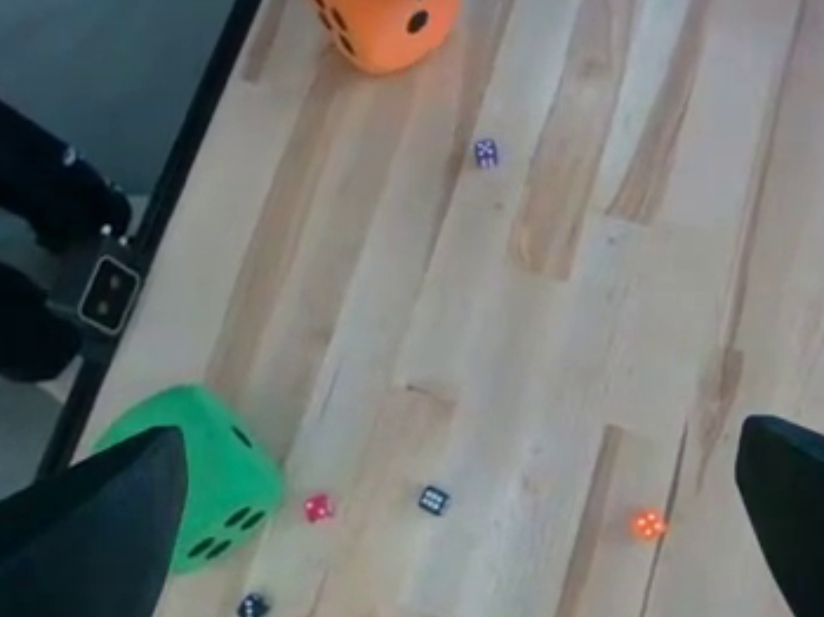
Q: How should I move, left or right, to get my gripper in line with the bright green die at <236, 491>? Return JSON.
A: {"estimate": "left"}
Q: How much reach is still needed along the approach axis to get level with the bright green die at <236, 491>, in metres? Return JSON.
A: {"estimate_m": 0.267}
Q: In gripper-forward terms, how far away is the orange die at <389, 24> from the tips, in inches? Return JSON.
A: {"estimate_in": 16.6}
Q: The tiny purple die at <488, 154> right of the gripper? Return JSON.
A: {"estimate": true}
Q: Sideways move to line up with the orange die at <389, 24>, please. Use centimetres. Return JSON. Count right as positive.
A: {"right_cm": -2.2}
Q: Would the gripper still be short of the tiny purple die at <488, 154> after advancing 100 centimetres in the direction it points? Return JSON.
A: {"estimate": false}
